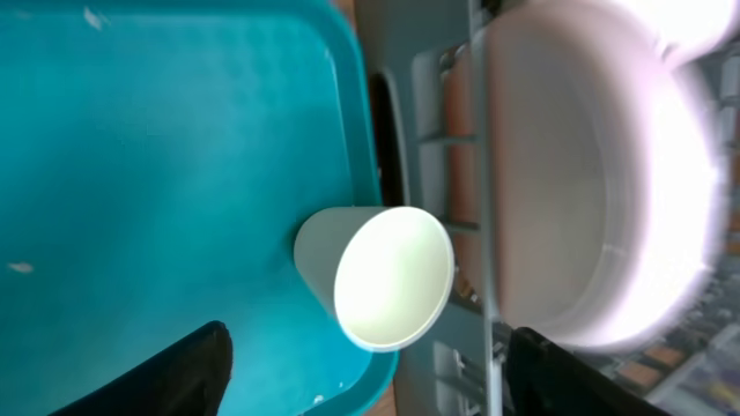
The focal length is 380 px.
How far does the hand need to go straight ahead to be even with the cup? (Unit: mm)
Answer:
Close to 105 millimetres.
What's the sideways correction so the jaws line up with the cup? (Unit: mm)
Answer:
That's 2 millimetres to the right.
